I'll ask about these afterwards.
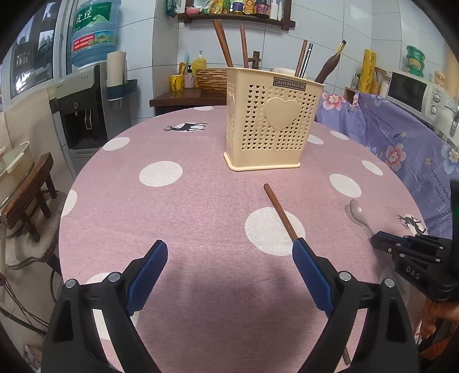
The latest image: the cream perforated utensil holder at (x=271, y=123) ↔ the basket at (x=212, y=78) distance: 67 cm
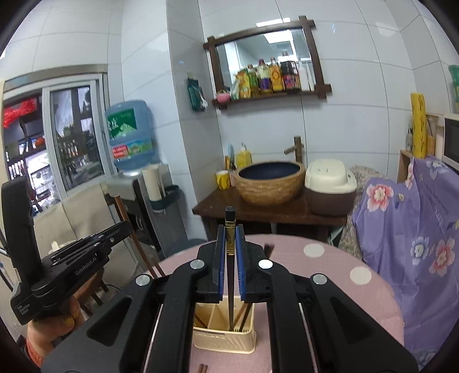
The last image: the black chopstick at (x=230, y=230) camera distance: 12 cm
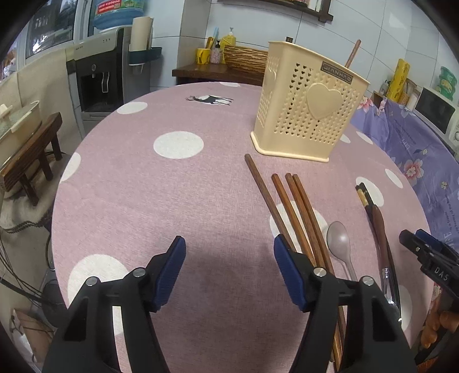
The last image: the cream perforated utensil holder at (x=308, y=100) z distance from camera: 18 cm
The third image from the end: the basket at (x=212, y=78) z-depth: 71 cm
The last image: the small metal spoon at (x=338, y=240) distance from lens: 14 cm
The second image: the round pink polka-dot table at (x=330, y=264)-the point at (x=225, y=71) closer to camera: The round pink polka-dot table at (x=330, y=264)
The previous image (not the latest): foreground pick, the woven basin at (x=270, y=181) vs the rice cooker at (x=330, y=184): The rice cooker
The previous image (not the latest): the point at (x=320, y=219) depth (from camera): 67 cm
